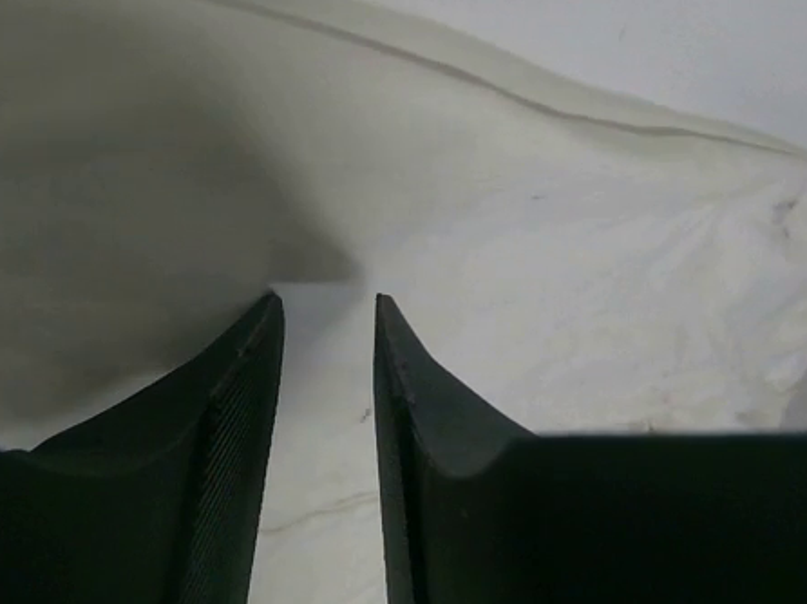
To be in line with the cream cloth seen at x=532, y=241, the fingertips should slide 5.3 centimetres right.
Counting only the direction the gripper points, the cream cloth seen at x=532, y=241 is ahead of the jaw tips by 3.4 centimetres.
